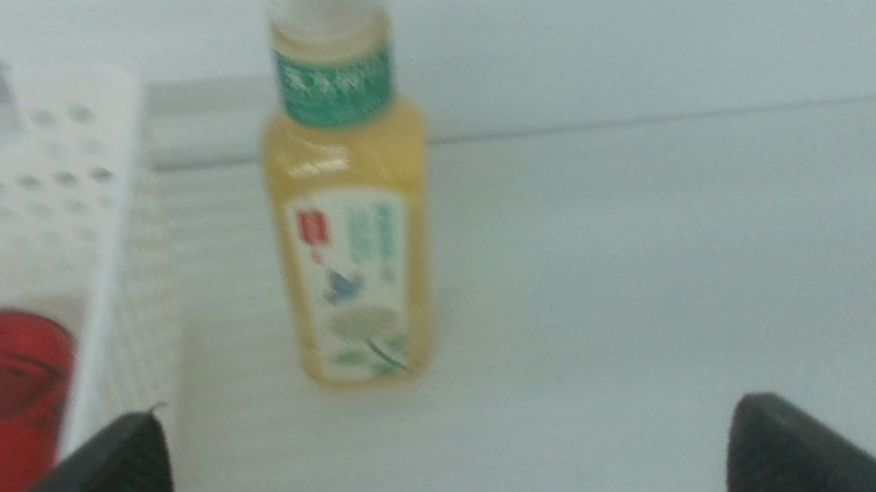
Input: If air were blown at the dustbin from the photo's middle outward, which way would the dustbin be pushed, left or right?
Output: left
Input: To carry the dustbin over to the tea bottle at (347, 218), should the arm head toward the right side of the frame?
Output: yes
